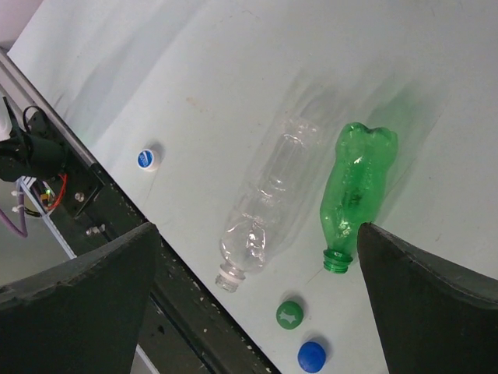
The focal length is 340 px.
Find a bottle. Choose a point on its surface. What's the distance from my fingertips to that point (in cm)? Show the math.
Where the fingertips would meet: at (257, 227), depth ≈ 14.9 cm
Bottle: at (366, 147), depth ≈ 32.6 cm
Ahead = object depth - fingertip depth = 32.6 - 14.9 = 17.7 cm
Right of the fingertips ≈ 10.6 cm
Down from the fingertips ≈ -5.7 cm
Straight-line distance = √(ahead² + right² + down²) = √(17.7² + 10.6² + (-5.7)²) = 21.4 cm
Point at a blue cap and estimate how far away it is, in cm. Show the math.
Position in the image: (312, 356)
Opposite edges: (298, 357), (325, 357)
Size in pixels = 325 - 298 = 27 px
Actual size ≈ 3.0 cm
Distance = focal length · actual size / size in pixels = 340 · 3.0 / 27 = 37.8 cm
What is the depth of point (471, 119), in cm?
35.1
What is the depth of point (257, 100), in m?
0.436
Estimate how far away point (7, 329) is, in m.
0.061
